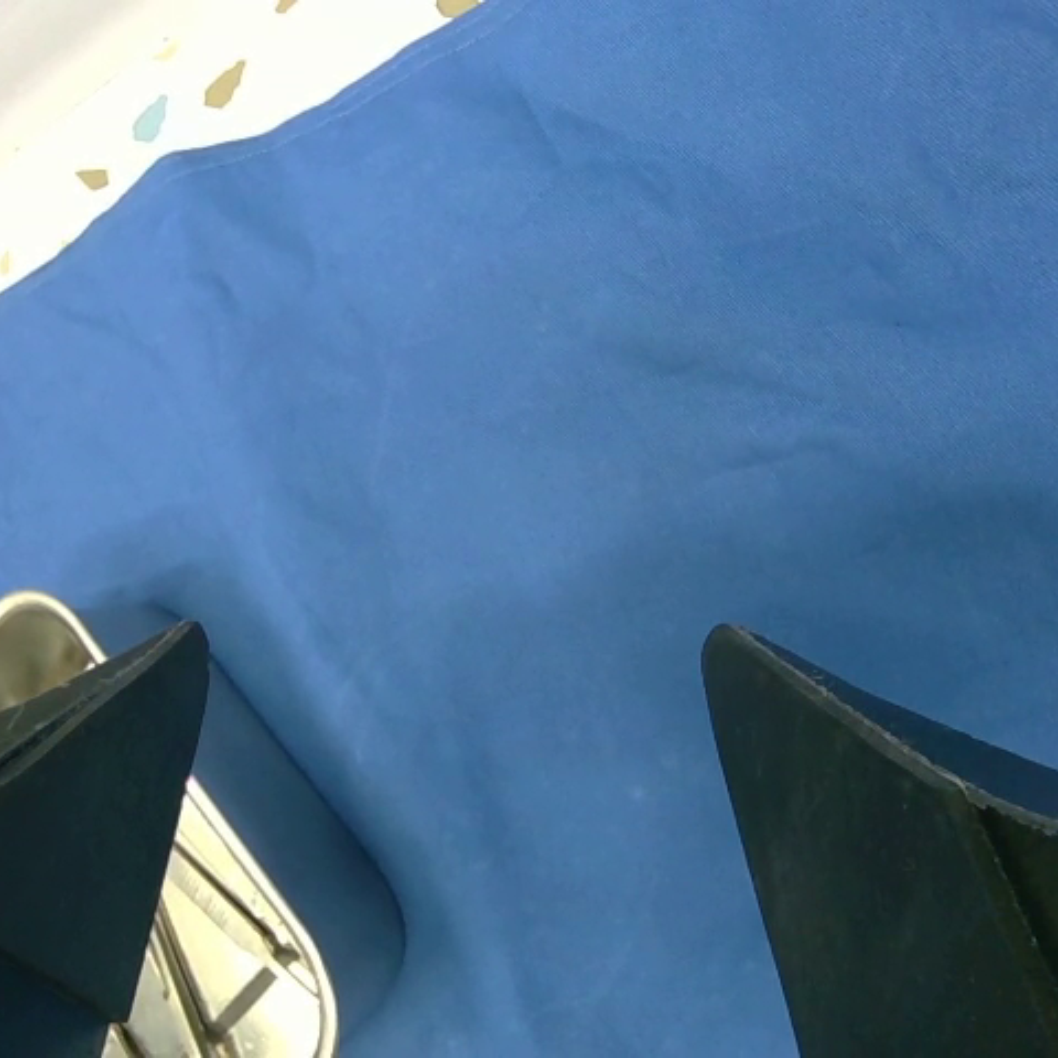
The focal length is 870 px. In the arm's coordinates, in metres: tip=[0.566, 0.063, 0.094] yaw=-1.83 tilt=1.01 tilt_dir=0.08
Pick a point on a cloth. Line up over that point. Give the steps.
Cloth: pixel (633, 325)
Where the gripper would land: (587, 628)
Error right in the image ≈ 0.015 m
Error up in the image ≈ 0.070 m
Image right, in the arm's axes = (cos(yaw), sin(yaw)) = (cos(-1.83), sin(-1.83)) = (-0.256, -0.967)
Image up, in the arm's axes = (-sin(yaw), cos(yaw)) = (0.967, -0.256)
Move = error right × image right + error up × image up = 0.015 × (-0.256, -0.967) + 0.070 × (0.967, -0.256) = (0.064, -0.032) m
Target = tip + move = (0.566, 0.063) + (0.064, -0.032) = (0.630, 0.031) m
Length of the move = √(0.064² + (-0.032)²) = 0.072 m
Already lined up (within 0.02 m)? 0.072 ≥ 0.02, so no
